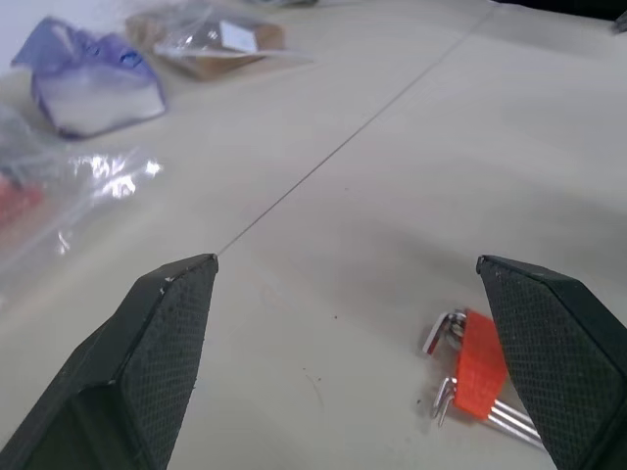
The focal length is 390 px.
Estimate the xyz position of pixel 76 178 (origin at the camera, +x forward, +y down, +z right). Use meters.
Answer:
(0.278, -0.044, -0.172)

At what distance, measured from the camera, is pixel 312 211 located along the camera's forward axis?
0.853 feet

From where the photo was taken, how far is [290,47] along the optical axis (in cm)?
45.5

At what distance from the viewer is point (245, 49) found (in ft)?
1.294

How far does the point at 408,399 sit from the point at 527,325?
4.31 inches

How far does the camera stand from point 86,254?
241 mm

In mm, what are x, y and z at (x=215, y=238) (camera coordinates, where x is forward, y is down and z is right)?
(246, 0, -62)

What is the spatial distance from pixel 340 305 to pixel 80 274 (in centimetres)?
15.6

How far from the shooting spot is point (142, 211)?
26.5 cm

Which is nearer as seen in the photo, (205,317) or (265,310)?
(205,317)

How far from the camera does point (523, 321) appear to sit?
8.1cm

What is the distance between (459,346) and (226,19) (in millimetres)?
385

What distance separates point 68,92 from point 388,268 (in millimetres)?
293

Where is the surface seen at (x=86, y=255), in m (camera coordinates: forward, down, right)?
(0.241, 0.010, -0.142)

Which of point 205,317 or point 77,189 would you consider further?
point 77,189

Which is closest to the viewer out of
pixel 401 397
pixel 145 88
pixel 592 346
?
pixel 592 346

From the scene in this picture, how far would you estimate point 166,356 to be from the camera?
69 millimetres

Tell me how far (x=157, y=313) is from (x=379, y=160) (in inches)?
9.99

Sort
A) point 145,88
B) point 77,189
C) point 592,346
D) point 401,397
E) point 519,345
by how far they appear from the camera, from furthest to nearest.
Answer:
point 145,88 → point 77,189 → point 401,397 → point 519,345 → point 592,346

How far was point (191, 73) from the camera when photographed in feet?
1.368

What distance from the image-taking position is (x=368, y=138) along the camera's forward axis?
318 millimetres

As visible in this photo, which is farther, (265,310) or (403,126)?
(403,126)

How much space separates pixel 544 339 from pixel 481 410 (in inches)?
4.05
